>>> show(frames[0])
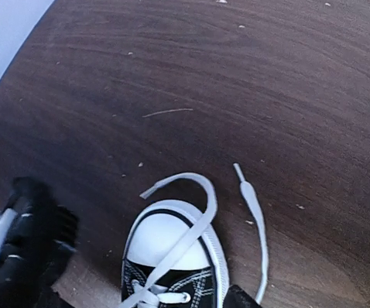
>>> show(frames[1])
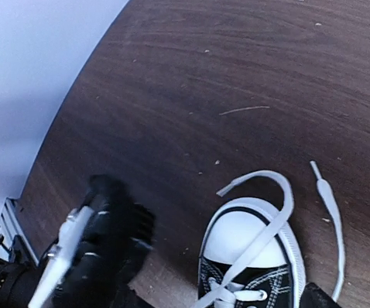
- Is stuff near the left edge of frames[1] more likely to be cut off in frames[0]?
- yes
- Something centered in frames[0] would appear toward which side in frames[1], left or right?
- right
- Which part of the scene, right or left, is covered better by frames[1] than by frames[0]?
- left
